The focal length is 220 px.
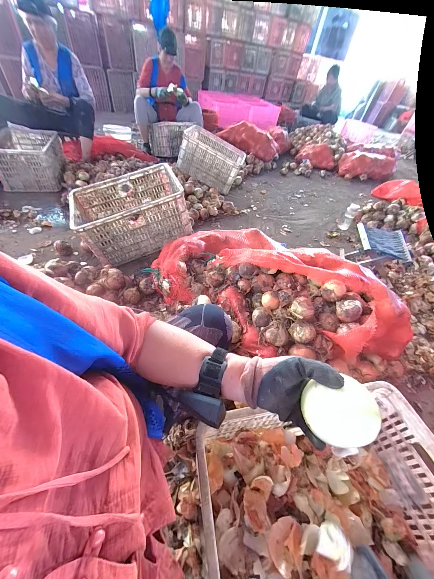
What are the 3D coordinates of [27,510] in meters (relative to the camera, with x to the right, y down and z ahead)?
(-0.120, 0.140, 0.137)

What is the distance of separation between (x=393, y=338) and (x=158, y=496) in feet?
2.778

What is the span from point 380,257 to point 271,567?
1294mm

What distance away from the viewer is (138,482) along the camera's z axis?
0.222 metres

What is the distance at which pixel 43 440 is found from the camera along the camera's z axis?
163 millimetres

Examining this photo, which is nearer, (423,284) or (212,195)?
(423,284)

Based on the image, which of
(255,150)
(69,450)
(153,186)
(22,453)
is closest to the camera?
(22,453)

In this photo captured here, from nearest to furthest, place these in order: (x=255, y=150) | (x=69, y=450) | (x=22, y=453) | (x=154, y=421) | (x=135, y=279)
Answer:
(x=22, y=453), (x=69, y=450), (x=154, y=421), (x=135, y=279), (x=255, y=150)

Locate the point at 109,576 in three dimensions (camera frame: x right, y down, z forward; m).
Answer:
(-0.086, 0.230, 0.174)

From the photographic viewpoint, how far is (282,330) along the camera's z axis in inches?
29.97

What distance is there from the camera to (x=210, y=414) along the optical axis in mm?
300

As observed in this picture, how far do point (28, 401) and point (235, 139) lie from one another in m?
2.449

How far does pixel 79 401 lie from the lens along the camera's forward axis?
0.196 metres

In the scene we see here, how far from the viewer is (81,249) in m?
1.143

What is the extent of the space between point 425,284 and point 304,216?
88.1 cm

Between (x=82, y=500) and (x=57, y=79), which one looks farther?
(x=57, y=79)

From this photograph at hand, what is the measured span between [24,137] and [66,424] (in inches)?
72.83

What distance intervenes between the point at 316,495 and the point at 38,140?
209.4 cm

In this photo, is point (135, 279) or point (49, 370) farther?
point (135, 279)

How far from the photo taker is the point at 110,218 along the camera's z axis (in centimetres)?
94.3

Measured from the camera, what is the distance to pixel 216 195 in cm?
163.3

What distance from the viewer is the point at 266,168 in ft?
7.167

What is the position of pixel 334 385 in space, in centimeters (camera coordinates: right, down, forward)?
(15.3, 12.6, 28.3)
